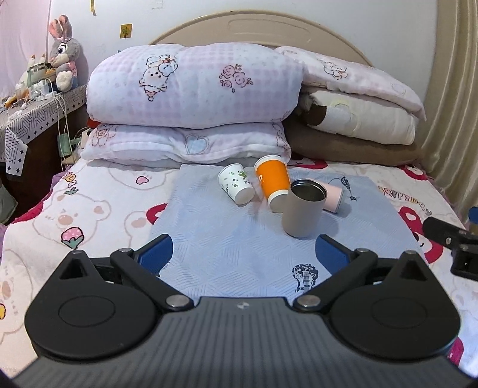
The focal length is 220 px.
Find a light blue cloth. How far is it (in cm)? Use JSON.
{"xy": [229, 249], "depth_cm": 41.1}
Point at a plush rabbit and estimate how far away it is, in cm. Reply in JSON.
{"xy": [67, 81], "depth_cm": 81.5}
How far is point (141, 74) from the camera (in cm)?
50.5
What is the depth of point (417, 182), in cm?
70.8
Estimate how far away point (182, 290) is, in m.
0.330
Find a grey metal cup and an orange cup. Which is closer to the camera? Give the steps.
Grey metal cup: pixel (309, 192), depth ≈ 43.6 cm
Orange cup: pixel (271, 169), depth ≈ 54.2 cm
Comparison: 43.6 < 54.2
Answer: grey metal cup
